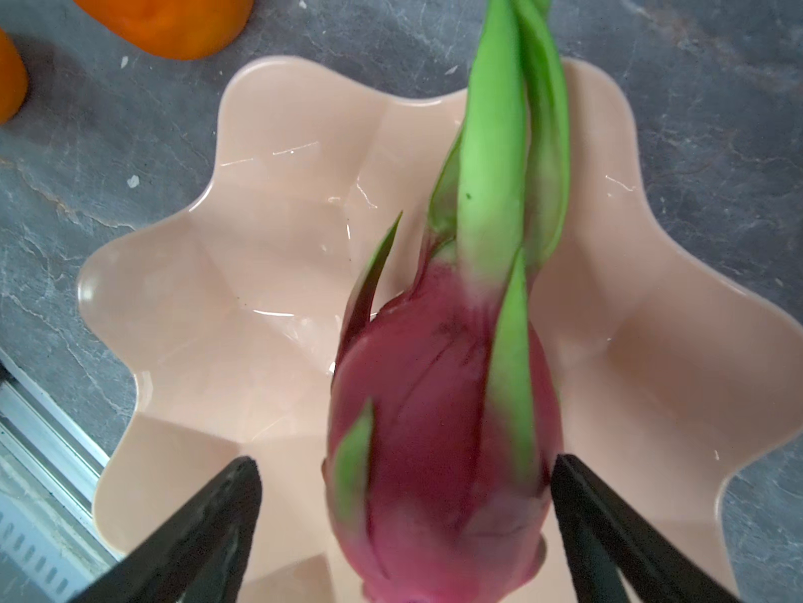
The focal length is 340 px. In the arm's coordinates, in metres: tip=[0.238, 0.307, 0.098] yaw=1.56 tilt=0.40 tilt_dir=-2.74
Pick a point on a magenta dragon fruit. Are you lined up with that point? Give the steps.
Magenta dragon fruit: at (443, 418)
Where the gripper would land: (403, 481)
Error right in the image ≈ 0.012 m
Error up in the image ≈ 0.018 m
Image right, in the arm's axes = (cos(yaw), sin(yaw)) = (cos(1.56), sin(1.56)) = (0.011, 1.000)
Image up, in the arm's axes = (-sin(yaw), cos(yaw)) = (-1.000, 0.011)
Move = error right × image right + error up × image up = 0.012 × (0.011, 1.000) + 0.018 × (-1.000, 0.011) = (-0.018, 0.012) m
Target = tip + move = (0.238, 0.307) + (-0.018, 0.012) = (0.220, 0.319) m
Distance to move = √((-0.018)² + 0.012²) = 0.022 m
Lined up (within 0.02 m)? 0.022 ≥ 0.02, so no
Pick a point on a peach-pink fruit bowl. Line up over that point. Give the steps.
Peach-pink fruit bowl: at (224, 292)
Where the gripper would land: (403, 481)
Error right in the image ≈ -0.091 m
Error up in the image ≈ 0.043 m
Image right, in the arm's axes = (cos(yaw), sin(yaw)) = (cos(1.56), sin(1.56)) = (0.011, 1.000)
Image up, in the arm's axes = (-sin(yaw), cos(yaw)) = (-1.000, 0.011)
Move = error right × image right + error up × image up = -0.091 × (0.011, 1.000) + 0.043 × (-1.000, 0.011) = (-0.044, -0.091) m
Target = tip + move = (0.238, 0.307) + (-0.044, -0.091) = (0.194, 0.216) m
Distance to move = √((-0.044)² + (-0.091)²) = 0.101 m
Lined up to begin with (within 0.02 m)? 0.101 ≥ 0.02, so no
